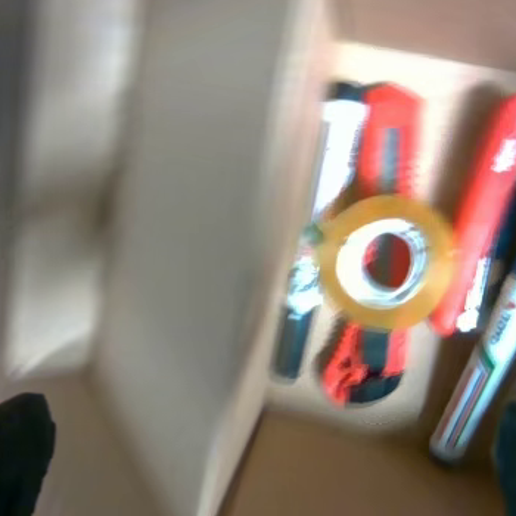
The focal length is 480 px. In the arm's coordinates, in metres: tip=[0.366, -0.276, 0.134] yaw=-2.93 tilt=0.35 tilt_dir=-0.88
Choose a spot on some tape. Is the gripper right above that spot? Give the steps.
Tape: at (387, 308)
Going straight down, the gripper lands at: (312, 283)
Offset right in the image ≈ 0.033 m
Offset up in the image ≈ -0.004 m
Image right, in the arm's axes = (cos(yaw), sin(yaw)) = (cos(-2.93), sin(-2.93)) = (-0.978, -0.210)
Image up, in the arm's axes = (-sin(yaw), cos(yaw)) = (0.210, -0.978)
Move = offset right · image right + offset up · image up = 0.033 · (-0.978, -0.210) + (-0.004) · (0.210, -0.978) = (-0.033, -0.003) m
New position = tip + move = (0.366, -0.276) + (-0.033, -0.003) = (0.333, -0.279) m
Distance to move = √((-0.033)² + (-0.003)²) = 0.033 m
Lined up (within 0.02 m)? 0.033 ≥ 0.02, so no
